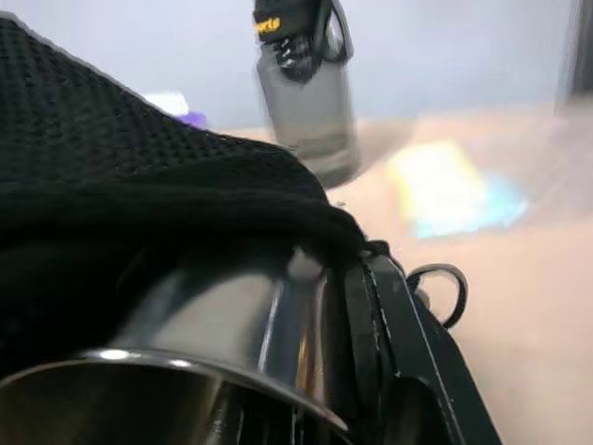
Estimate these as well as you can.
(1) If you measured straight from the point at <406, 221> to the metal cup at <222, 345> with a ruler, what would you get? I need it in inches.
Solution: 10.1
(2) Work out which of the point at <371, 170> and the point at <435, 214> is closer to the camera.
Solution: point at <435, 214>
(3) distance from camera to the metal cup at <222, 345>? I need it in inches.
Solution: 2.1
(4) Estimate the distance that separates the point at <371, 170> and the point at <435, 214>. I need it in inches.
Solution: 5.1
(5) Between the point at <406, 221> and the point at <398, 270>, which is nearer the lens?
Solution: point at <398, 270>
